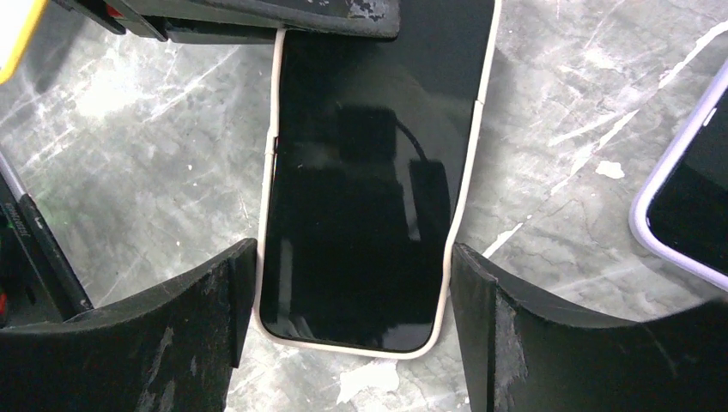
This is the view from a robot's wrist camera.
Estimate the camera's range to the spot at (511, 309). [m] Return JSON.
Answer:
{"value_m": 0.081}
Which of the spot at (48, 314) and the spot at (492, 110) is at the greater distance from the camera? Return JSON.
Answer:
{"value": "spot at (48, 314)"}
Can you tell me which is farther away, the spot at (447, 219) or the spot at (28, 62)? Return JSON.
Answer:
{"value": "spot at (28, 62)"}
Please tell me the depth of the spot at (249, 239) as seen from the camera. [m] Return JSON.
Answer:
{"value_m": 0.148}
